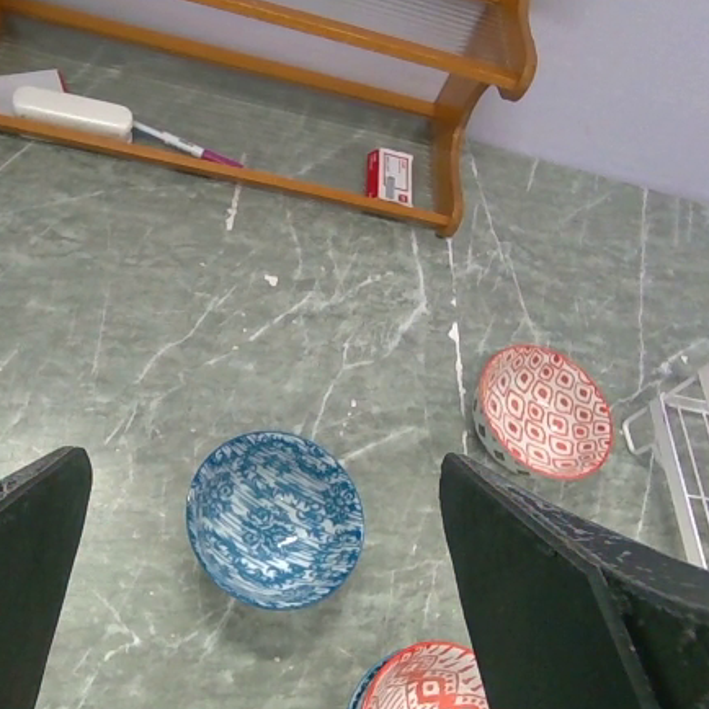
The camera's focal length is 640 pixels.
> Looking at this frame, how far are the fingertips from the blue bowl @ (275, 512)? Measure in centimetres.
About 32.2 centimetres
